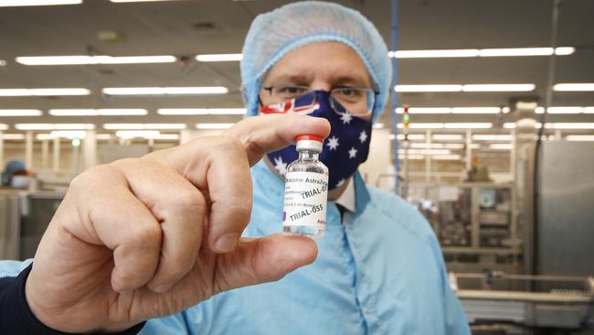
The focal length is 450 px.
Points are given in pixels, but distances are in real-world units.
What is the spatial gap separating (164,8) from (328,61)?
4714 millimetres

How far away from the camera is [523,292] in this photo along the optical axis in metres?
2.74

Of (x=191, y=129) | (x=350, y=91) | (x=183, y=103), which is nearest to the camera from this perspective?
(x=350, y=91)

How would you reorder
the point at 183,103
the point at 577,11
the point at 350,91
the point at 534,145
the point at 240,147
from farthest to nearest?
the point at 183,103 > the point at 577,11 > the point at 534,145 > the point at 350,91 > the point at 240,147

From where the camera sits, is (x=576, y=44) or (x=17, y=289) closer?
(x=17, y=289)

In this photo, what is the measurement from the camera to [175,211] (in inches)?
21.7

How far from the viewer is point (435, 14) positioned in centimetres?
537

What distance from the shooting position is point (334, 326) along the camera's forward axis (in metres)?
1.07

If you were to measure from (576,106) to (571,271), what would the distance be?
6.61 metres

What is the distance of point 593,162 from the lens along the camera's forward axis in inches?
120

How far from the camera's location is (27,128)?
1340 cm

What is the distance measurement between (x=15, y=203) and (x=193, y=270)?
10.1 feet

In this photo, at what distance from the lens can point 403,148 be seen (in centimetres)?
313

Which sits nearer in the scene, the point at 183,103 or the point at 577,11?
the point at 577,11

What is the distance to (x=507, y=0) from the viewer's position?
4.93 metres

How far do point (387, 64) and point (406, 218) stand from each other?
1.68 ft

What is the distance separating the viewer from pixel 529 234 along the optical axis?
10.6 feet

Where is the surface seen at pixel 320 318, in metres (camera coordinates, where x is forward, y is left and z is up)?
(1.07, -0.06, -0.36)

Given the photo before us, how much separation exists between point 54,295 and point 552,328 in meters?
2.82

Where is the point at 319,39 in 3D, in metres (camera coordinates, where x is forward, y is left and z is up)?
(1.29, -0.06, 0.37)

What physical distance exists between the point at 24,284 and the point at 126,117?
11.9m

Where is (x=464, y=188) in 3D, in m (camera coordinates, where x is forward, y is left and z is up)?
(6.48, -2.44, -0.30)

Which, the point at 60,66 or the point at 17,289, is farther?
the point at 60,66
